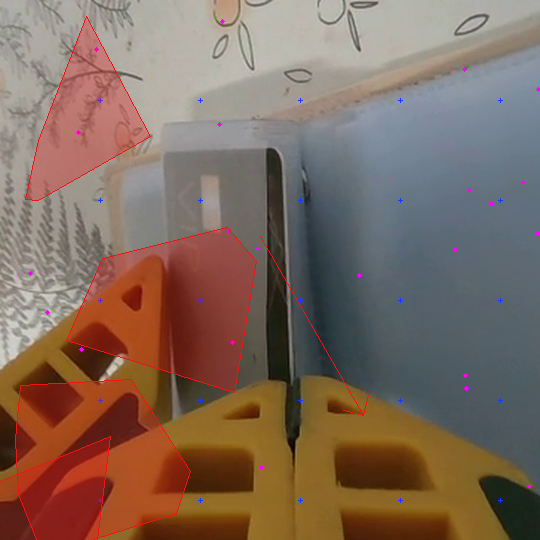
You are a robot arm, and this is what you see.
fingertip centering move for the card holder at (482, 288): 0.028 m right / 0.021 m up
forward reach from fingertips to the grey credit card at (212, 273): 0.031 m
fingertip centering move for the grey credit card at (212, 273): 0.016 m left / 0.005 m up
